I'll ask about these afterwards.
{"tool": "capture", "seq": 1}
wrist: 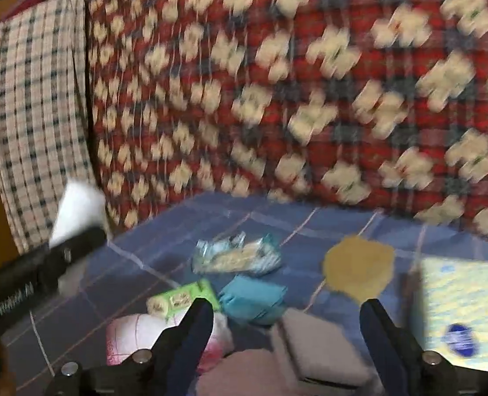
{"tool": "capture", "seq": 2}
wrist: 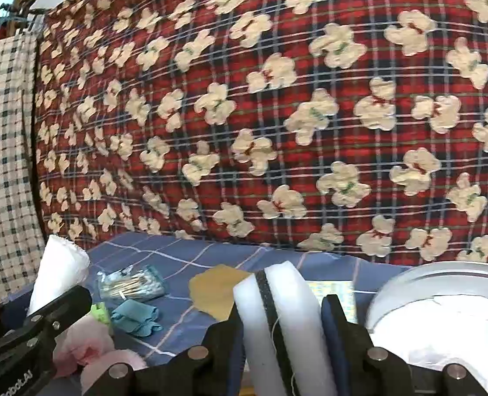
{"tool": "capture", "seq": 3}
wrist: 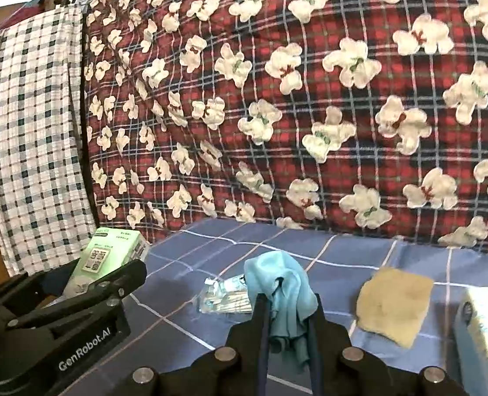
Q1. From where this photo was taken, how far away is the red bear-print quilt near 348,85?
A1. About 30.6 cm.

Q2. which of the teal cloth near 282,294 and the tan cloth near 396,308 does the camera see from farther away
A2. The tan cloth.

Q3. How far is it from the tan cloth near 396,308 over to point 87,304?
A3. About 21.5 cm.

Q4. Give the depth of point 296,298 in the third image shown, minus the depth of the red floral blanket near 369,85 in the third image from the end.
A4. -21.1 cm.

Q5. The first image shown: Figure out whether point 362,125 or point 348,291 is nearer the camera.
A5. Point 348,291.

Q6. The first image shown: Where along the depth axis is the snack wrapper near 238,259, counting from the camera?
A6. About 28.6 cm.

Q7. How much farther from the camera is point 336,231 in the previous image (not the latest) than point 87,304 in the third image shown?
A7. 29.1 cm.

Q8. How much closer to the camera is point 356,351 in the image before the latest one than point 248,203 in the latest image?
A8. 43.6 cm.

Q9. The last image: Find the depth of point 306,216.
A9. About 43.2 cm.

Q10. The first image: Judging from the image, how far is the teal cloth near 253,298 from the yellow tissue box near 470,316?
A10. About 18.9 cm.

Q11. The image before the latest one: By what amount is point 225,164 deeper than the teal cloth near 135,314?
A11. About 16.9 cm.

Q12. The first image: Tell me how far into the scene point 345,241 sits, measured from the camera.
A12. About 26.9 cm.

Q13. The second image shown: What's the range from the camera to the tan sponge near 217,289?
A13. About 29.0 cm.

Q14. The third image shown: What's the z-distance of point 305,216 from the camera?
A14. About 43.6 cm.

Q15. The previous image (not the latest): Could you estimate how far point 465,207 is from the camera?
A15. About 30.7 cm.

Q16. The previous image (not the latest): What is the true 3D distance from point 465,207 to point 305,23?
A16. About 36.7 cm.

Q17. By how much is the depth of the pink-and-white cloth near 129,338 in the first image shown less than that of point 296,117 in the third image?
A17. 19.4 cm.

